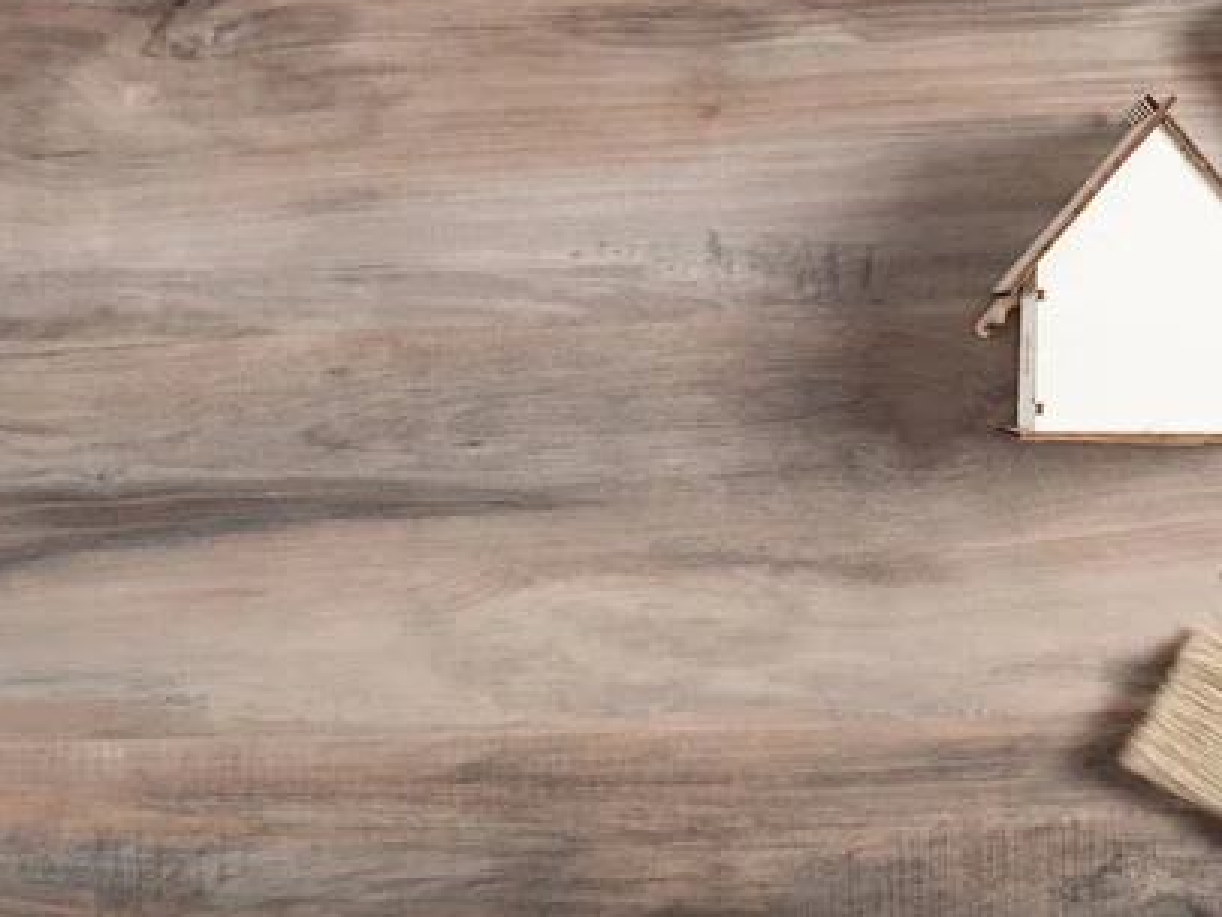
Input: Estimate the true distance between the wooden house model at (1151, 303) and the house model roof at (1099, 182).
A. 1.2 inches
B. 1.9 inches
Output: B
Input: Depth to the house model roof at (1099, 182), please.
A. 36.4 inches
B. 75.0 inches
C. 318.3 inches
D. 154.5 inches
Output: A
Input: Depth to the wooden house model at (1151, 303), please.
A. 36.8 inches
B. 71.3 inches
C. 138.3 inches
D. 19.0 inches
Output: A
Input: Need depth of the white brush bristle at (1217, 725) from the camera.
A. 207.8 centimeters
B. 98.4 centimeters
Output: B
